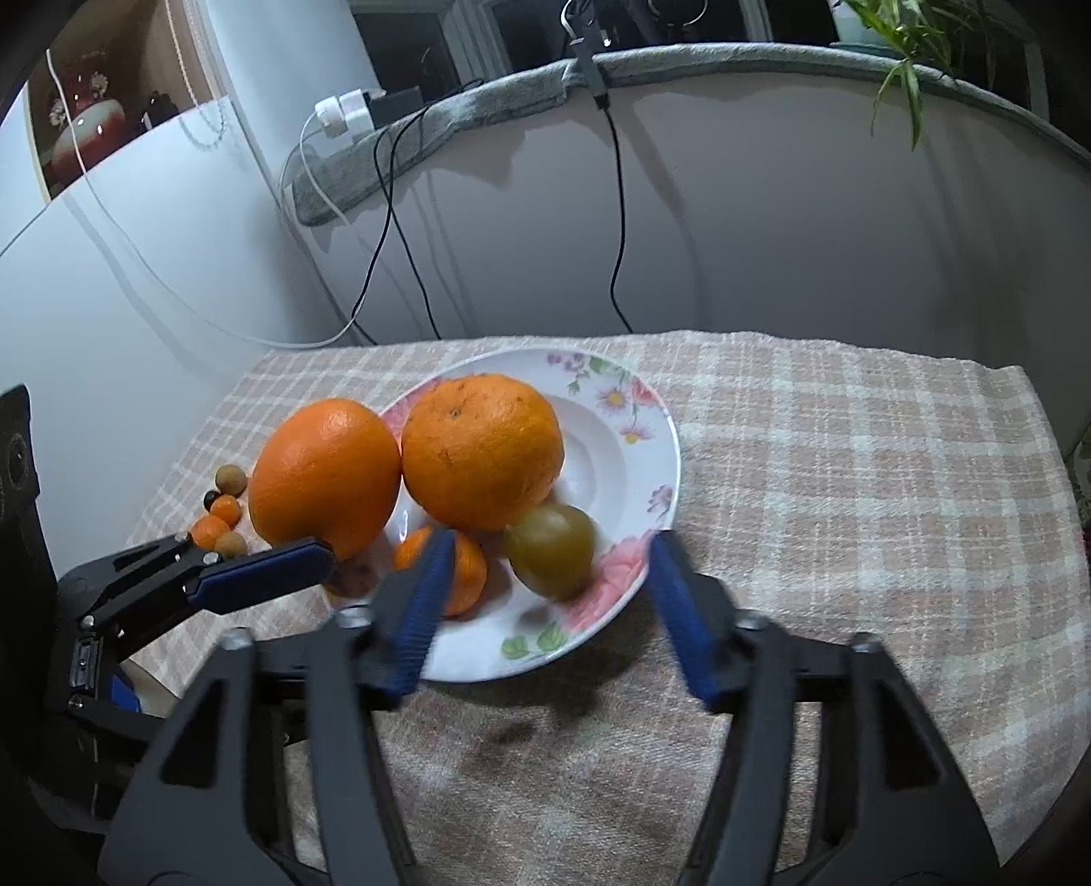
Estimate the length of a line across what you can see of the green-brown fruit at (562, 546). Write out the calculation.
True span ≈ 3.5 cm
Opposite edges: (521, 581), (593, 521)
Span in pixels = √((593 - 521)² + (581 - 521)²) = 94 px
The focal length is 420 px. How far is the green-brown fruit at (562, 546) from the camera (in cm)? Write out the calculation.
Distance from the camera = focal length · true span / span in pixels = 420 · 3.5 / 94 = 15.6 cm
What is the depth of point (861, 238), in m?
0.270
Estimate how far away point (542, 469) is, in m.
0.166
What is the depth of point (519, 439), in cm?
16.0
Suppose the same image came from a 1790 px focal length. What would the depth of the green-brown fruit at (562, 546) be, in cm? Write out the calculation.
Distance from the camera = focal length · true span / span in pixels = 1790 · 3.5 / 94 = 66.6 cm
